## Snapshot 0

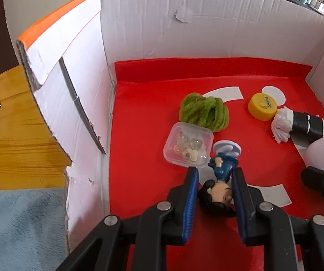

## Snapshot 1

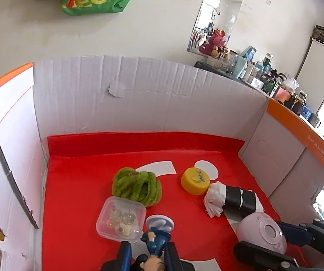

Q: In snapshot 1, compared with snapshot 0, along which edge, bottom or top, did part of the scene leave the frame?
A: Bottom
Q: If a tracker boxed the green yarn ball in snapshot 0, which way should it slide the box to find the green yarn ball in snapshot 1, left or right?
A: Left
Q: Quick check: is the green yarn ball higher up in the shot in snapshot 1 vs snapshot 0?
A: No
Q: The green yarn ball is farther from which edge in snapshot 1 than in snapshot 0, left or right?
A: Right
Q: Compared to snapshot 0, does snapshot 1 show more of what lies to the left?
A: No
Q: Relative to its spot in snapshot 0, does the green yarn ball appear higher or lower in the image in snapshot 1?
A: Lower
